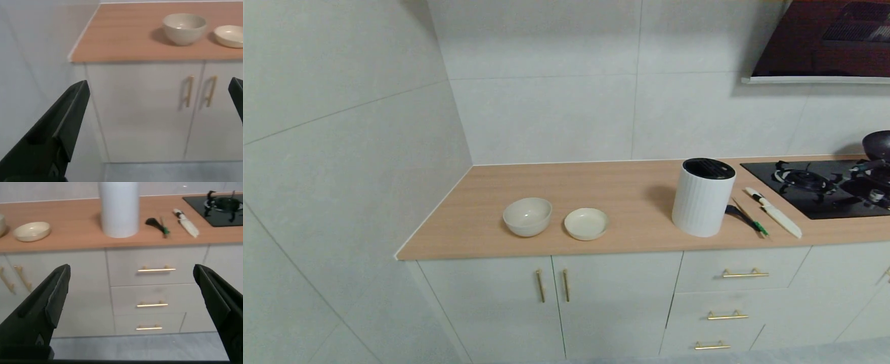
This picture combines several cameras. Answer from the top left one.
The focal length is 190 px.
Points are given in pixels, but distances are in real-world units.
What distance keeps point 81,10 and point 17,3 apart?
13.04 inches

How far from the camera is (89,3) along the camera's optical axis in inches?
29.71

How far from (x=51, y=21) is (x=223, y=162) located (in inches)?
41.86

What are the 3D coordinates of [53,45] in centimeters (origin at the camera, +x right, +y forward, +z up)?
(-16.3, 48.7, 11.1)

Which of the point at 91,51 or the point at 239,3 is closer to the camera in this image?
the point at 91,51

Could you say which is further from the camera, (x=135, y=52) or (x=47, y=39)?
(x=135, y=52)

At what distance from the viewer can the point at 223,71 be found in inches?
23.05

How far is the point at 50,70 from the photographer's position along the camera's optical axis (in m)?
0.474

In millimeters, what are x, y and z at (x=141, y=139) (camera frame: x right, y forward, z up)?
(93, 866, -225)

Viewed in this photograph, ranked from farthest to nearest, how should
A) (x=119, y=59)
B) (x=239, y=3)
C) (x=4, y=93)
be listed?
1. (x=239, y=3)
2. (x=119, y=59)
3. (x=4, y=93)

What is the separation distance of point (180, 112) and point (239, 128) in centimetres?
29.6

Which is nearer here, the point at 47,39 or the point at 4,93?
the point at 4,93

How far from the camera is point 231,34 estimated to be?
64.3 cm

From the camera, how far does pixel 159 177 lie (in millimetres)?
1051

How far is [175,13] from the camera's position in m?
0.865

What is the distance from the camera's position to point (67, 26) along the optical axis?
1.837 ft

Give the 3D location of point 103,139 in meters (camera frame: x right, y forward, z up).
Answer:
(-0.077, 0.882, -0.224)

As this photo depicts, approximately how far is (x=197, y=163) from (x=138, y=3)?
96.7 cm

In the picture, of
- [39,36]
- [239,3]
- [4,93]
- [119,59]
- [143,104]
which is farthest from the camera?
[239,3]

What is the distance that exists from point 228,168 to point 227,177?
5.3cm

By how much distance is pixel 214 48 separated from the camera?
1.918 ft

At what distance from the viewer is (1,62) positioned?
32.9 centimetres

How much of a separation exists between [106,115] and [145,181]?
1.744 feet
